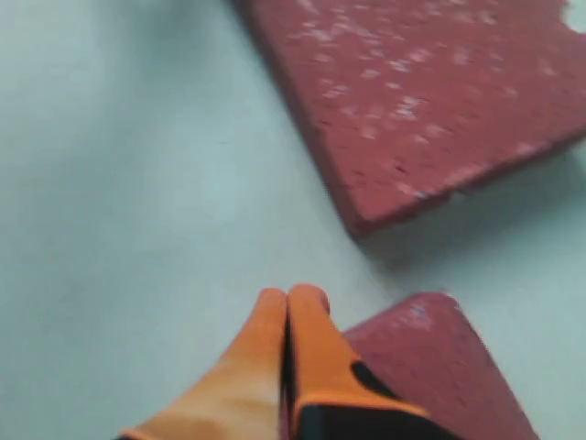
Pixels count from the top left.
* **the point at [356, 106]/the point at [461, 418] farther from lens:** The point at [356, 106]
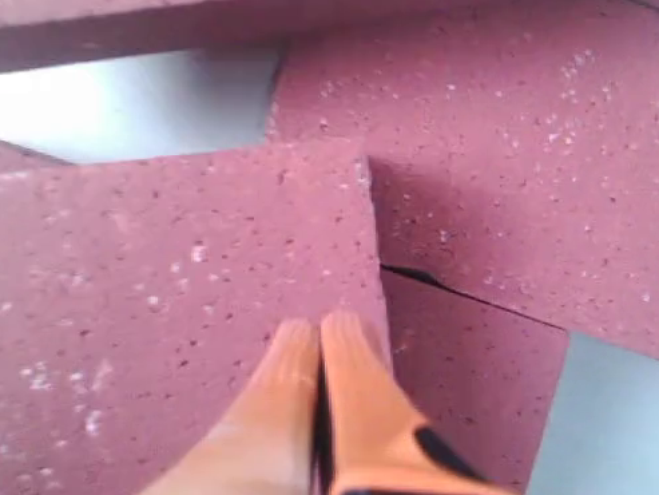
* **the point at [656, 337]/the point at [270, 151] farther from lens:** The point at [656, 337]
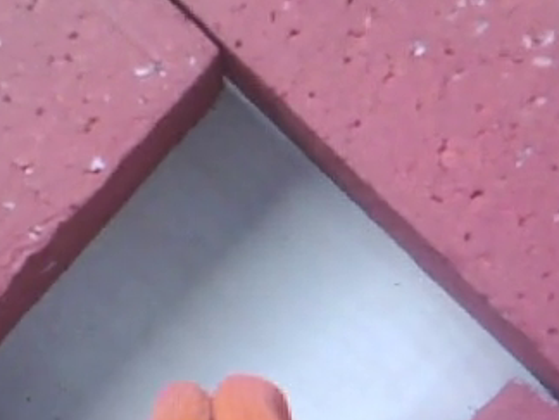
* **the point at [504, 180]/the point at [304, 244] farther from lens:** The point at [304, 244]
